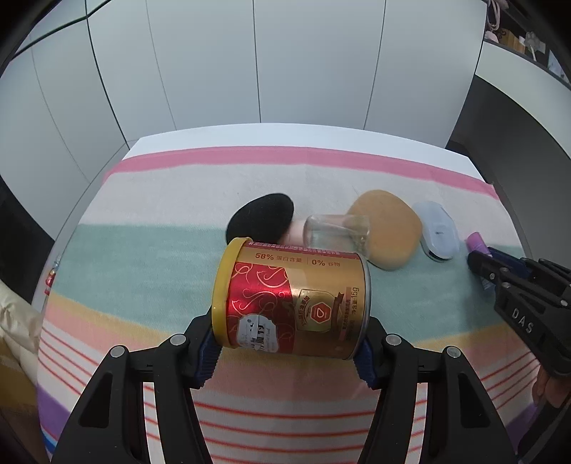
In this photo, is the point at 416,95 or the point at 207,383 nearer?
the point at 207,383

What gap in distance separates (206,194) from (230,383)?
0.506 ft

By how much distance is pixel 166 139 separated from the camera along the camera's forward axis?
252 millimetres

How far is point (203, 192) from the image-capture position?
0.188 metres

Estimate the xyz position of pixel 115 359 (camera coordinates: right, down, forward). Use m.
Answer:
(-0.062, 0.044, 0.054)

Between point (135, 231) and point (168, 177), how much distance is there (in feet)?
0.229

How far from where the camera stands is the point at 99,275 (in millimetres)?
140

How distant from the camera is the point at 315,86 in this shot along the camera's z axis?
71.3 cm

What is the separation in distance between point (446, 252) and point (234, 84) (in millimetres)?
961

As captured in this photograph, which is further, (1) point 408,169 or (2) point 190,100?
(2) point 190,100

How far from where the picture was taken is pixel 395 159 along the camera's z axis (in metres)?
0.220

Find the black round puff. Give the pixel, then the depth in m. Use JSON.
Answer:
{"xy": [262, 216], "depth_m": 0.135}

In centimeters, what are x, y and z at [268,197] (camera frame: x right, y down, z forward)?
(-1.0, -2.8, 13.9)

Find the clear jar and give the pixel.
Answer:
[335, 232]

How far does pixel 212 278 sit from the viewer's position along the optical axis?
143 mm

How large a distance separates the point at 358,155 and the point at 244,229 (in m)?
0.162

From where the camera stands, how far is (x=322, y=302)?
8.0 cm

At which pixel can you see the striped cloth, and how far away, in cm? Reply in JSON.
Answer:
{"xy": [178, 271], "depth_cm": 14.5}

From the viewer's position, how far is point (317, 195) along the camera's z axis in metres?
0.184

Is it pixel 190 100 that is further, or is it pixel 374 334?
pixel 190 100
